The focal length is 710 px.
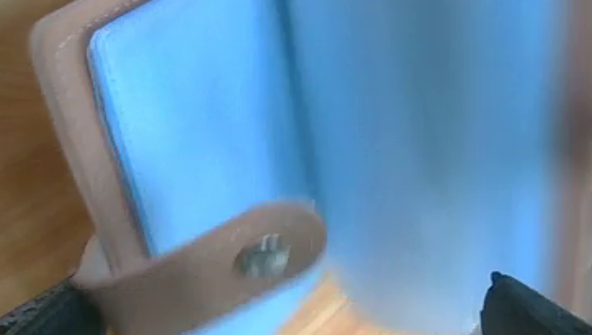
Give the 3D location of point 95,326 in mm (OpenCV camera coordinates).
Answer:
(-40, 31, 139)

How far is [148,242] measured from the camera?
0.146m

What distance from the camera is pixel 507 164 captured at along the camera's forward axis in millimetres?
147

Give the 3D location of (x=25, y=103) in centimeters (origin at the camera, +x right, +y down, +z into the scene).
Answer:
(-6.2, -1.4, 16.2)

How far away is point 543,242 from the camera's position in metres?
0.157

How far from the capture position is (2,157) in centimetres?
16.0

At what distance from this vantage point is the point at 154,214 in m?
0.145

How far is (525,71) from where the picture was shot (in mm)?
136

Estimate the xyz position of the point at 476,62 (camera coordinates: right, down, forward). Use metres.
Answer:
(0.035, -0.020, 0.139)

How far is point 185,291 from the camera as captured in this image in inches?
5.49

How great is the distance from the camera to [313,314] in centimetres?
22.1

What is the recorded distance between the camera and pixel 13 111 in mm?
161
